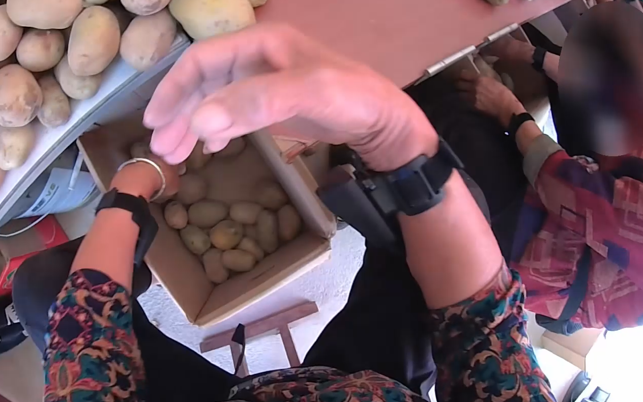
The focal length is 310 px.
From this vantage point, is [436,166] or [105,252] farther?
[105,252]

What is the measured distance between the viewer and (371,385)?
253 millimetres

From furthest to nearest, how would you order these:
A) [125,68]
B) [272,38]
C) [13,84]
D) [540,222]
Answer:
[540,222] > [125,68] > [13,84] > [272,38]

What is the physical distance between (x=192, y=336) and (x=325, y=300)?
1.147 ft

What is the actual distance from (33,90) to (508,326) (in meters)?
0.510

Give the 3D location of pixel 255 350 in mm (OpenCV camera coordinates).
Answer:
(-152, 369, 695)

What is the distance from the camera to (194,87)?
0.154m

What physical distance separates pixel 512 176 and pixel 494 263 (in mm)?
398

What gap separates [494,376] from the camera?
0.190m

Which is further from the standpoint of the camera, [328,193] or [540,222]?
[540,222]

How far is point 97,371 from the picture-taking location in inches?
6.37

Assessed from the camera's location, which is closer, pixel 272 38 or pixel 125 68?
pixel 272 38

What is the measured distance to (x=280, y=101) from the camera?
0.436 ft

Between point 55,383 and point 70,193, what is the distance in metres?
0.489

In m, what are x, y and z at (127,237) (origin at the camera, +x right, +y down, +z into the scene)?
(-0.197, 0.035, 0.273)

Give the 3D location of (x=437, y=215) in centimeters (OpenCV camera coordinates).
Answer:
(8.2, 0.8, 21.1)

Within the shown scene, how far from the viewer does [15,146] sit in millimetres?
221

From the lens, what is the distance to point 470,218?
0.699ft

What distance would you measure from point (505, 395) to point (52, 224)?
90.5cm

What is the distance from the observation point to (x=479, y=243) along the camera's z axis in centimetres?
21.5

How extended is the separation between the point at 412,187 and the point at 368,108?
0.067m

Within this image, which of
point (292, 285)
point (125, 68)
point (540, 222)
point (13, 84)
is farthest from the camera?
point (292, 285)

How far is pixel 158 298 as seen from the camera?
66.7cm
